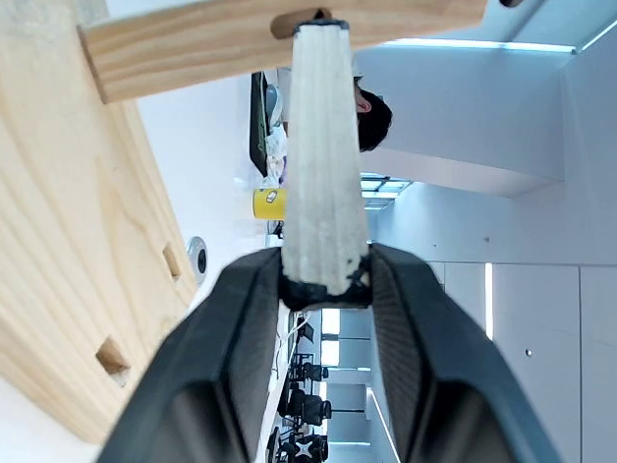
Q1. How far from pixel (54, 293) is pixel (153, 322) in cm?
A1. 8.6

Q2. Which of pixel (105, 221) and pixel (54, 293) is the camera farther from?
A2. pixel (105, 221)

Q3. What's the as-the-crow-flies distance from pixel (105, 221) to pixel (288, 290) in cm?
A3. 12.4

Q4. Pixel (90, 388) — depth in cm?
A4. 15.2

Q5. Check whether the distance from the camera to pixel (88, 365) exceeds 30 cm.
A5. No.

